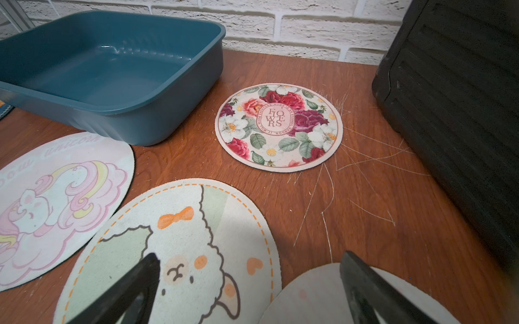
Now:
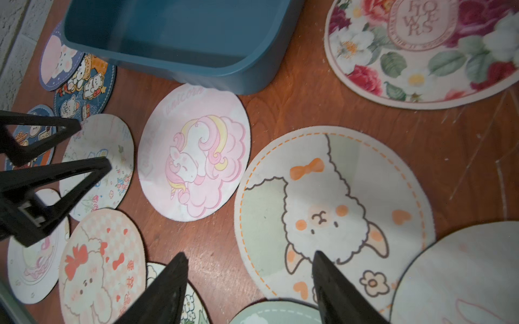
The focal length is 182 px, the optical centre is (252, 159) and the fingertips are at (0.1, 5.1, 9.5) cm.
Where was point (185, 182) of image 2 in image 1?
[20, 233]
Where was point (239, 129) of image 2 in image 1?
[121, 175]
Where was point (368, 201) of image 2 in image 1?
[227, 249]
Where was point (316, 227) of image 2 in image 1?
[169, 286]
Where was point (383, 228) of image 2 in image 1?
[237, 280]
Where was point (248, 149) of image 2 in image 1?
[122, 196]
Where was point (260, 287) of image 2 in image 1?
out of view
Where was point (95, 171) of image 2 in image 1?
out of view
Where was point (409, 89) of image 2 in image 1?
[266, 157]
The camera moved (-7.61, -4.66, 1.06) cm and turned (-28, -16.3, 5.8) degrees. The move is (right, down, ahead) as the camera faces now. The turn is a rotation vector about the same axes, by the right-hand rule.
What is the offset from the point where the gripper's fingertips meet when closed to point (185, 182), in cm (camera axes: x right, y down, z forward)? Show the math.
Match in image 1: (20, 233)
Lens distortion: small
With the camera's turn undone = (20, 233) rotated by (28, 16.3, -5.8) degrees = (134, 148)
Disparity in x = 134 - 185 = -51 px
Pixels from centre = 134 - 252 = -118 px
Depth = (focal length · move right - pixels from centre · move ahead) / disparity = (182 · (-7.61) - (-118) · 1.06) / (-51) = (-1385.02 - (-125.08)) / (-51) = -1259.94 / (-51) = 24.7 cm
Right of the camera ≈ -9.1 cm
Down from the camera ≈ 2.8 cm
From the fingertips = (right, down, depth) - fingertips = (-9.1, 2.8, 24.7) - (0.1, 5.1, 9.5) = (-9.2, -2.3, 15.2) cm
Is that point where the fingertips would close? no
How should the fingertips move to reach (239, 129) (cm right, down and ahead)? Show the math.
Match in image 1: (121, 175)
Lens distortion: small
With the camera's turn undone = (121, 175) rotated by (28, 16.3, -5.8) degrees = (181, 96)
Disparity in x = 181 - 239 = -58 px
Pixels from centre = 181 - 252 = -71 px
Depth = (focal length · move right - pixels from centre · move ahead) / disparity = (182 · (-7.61) - (-71) · 1.06) / (-58) = (-1385.02 - (-75.26)) / (-58) = -1309.76 / (-58) = 22.6 cm
Right of the camera ≈ -1.5 cm
Down from the camera ≈ -3.6 cm
From the fingertips = (right, down, depth) - fingertips = (-1.5, -3.6, 22.6) - (0.1, 5.1, 9.5) = (-1.6, -8.7, 13.1) cm
Is that point where the fingertips would close? no
